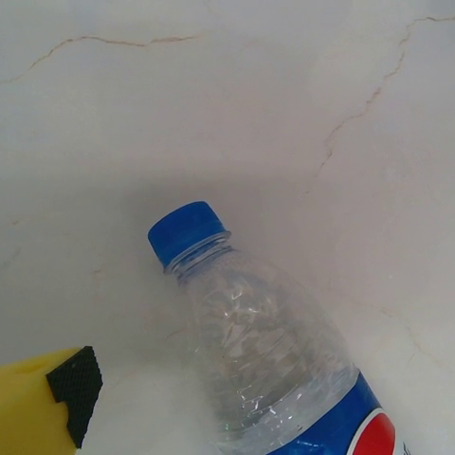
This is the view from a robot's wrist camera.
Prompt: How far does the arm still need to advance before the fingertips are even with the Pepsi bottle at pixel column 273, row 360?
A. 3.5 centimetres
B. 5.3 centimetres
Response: A

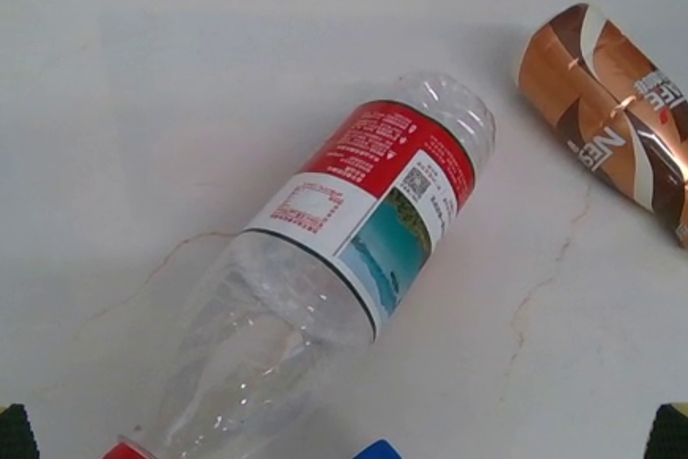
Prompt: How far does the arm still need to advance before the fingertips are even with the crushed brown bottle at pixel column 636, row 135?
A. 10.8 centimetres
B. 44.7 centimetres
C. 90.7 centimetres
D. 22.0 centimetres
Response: D

